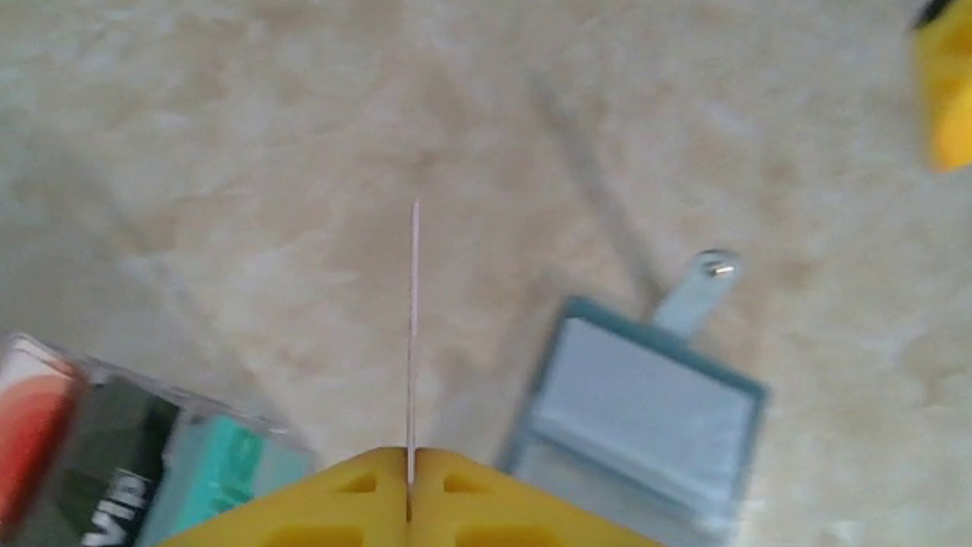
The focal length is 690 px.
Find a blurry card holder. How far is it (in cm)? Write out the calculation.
Location: (634, 414)
Opposite edges: (547, 345), (757, 436)
Span in pixels = √((757 − 547)² + (436 − 345)²) = 229 px
Physical span ≈ 10.7 cm
Depth = focal length × physical span ÷ span in pixels = 690 × 10.7 ÷ 229 = 32.2 cm
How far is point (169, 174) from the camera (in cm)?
35.2
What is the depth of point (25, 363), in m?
0.22
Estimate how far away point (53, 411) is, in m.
0.23
